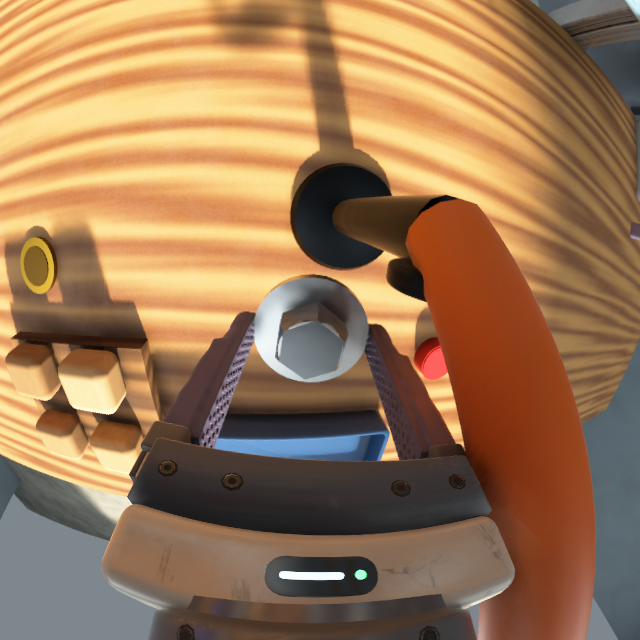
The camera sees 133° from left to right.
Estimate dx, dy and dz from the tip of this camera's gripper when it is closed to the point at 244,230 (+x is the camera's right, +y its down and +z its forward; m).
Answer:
(-0.073, -0.099, 0.101)

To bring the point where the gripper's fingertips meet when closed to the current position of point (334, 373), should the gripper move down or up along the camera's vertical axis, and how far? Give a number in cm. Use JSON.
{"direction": "down", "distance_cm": 2.7}

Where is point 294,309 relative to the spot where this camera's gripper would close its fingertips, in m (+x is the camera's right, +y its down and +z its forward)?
(-0.009, -0.012, -0.015)

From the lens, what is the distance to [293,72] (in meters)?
0.207

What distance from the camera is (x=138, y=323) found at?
0.935ft

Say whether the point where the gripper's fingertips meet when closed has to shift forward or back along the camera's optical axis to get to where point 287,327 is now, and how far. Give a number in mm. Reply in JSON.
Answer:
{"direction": "back", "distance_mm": 30}

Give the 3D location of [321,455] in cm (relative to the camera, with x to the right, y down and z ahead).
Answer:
(0.2, 21.8, 40.8)

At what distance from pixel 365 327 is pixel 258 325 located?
6.2 cm

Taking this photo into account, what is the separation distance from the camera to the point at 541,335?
0.209 feet

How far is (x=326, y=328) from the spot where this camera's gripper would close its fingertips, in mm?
32

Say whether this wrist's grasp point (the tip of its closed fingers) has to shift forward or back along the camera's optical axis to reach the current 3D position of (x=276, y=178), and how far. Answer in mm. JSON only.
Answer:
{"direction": "forward", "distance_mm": 86}

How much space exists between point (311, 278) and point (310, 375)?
5.2cm

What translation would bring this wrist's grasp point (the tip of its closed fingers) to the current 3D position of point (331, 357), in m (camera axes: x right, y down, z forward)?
(0.012, 0.013, -0.025)

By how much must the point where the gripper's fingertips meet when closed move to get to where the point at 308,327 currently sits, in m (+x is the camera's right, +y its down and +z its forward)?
(0.000, -0.003, -0.032)

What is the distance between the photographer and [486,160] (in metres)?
0.275

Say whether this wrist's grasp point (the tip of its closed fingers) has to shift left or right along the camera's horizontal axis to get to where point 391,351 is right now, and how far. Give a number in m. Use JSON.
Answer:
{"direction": "right", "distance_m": 0.041}

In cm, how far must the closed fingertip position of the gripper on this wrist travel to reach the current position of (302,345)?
2.9

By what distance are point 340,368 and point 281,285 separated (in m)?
0.063

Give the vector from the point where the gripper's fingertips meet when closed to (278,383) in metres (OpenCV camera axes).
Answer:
(-0.048, 0.076, 0.181)

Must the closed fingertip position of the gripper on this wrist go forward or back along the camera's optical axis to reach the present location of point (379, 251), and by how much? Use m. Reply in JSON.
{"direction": "forward", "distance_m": 0.121}
